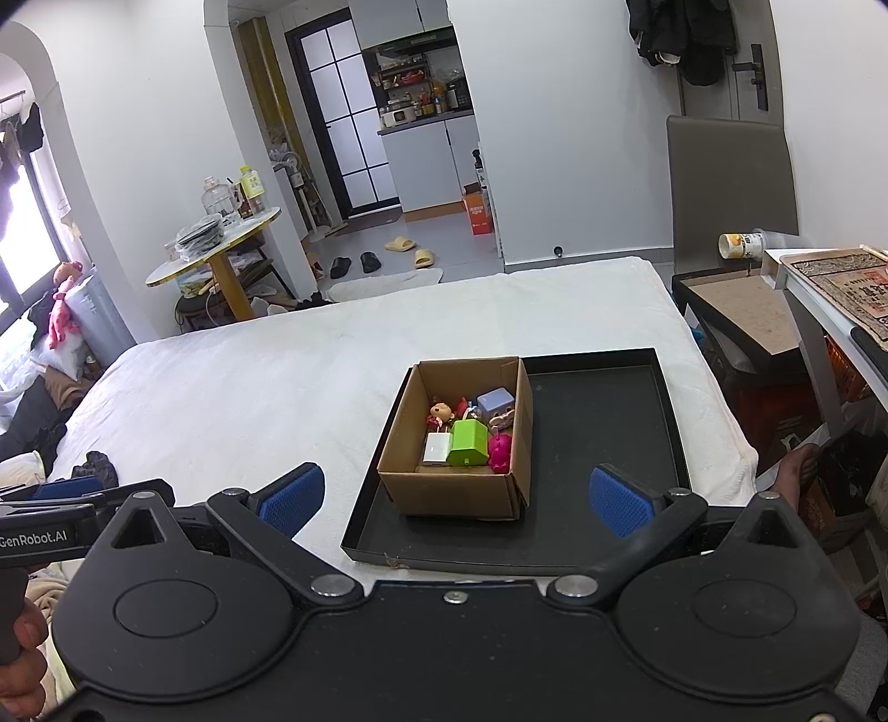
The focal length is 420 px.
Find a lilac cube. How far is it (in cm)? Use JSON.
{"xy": [494, 403], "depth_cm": 52.4}
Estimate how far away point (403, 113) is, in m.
2.367
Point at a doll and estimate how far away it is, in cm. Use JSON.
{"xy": [441, 414], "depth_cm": 55.5}
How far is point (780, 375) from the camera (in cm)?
50.0
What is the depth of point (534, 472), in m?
0.482
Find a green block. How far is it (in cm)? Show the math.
Location: (468, 443)
Edges: (467, 419), (467, 466)
Size in the image = 466 − 419 = 47 px
Physical size ≈ 5.7 cm
Distance from the camera = focal length × physical size / size in the image = 420 × 5.7 / 47 = 50.9 cm
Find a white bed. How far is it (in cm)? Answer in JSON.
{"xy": [250, 389], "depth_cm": 80.1}
